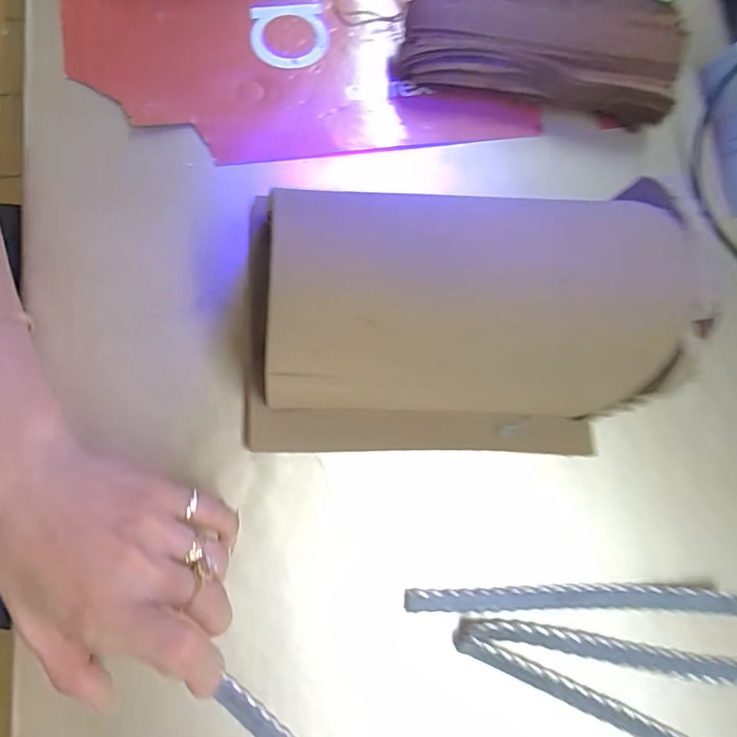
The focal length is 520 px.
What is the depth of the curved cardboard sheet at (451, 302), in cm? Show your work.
Opposite edges: (245, 311), (715, 314)
Real size ≈ 24.5 cm
Apparent size = √((715 − 245)² + (314 − 311)²) = 470 px
Distance from the camera = focal length × real size ÷ apparent size = 520 × 24.5 ÷ 470 = 27.1 cm
